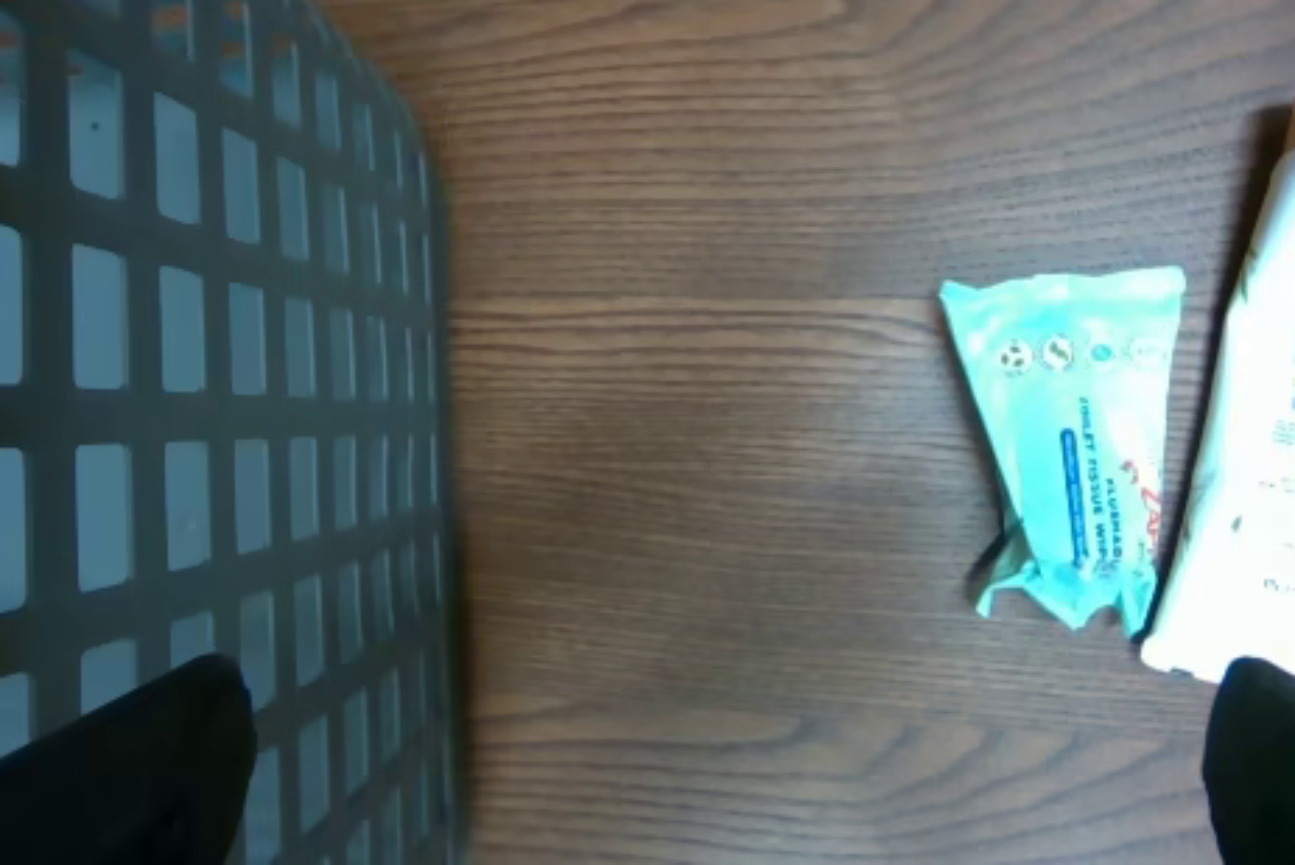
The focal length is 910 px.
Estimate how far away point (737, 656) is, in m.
0.358
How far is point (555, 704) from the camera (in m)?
0.369
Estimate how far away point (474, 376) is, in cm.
37.8
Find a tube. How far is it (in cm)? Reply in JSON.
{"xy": [1279, 594], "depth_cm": 30.6}
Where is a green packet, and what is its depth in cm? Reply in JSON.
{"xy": [1061, 337], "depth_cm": 31.5}
